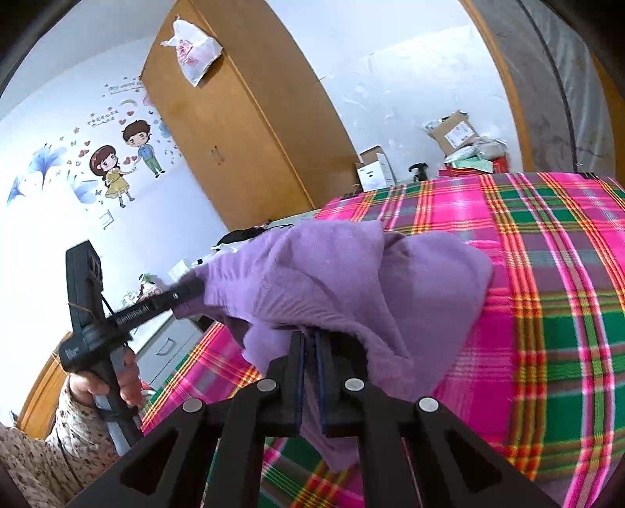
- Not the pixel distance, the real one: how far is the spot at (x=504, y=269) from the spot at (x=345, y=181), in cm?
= 114
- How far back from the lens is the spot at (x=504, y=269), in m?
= 0.19
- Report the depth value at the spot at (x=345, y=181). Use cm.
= 122
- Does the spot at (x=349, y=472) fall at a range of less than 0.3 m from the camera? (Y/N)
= Y
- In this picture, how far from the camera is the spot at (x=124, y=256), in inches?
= 44
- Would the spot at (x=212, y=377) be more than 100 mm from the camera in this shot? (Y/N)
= Y
